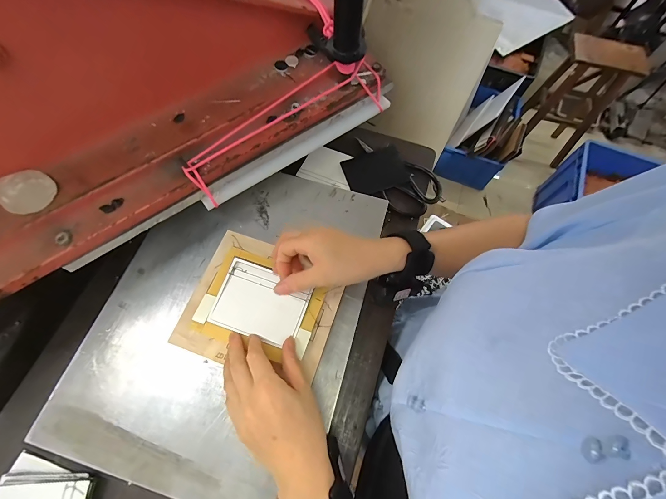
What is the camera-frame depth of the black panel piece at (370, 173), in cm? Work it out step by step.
Edge pixels: (347, 182), (404, 162)
Physical size across the view ≈ 10.3 cm
Size in pixels = √((404 - 347)² + (182 - 162)²) = 60 px
Focal length ≈ 300 px
Distance = focal length · physical size / size in pixels = 300 · 10.3 / 60 = 51.5 cm
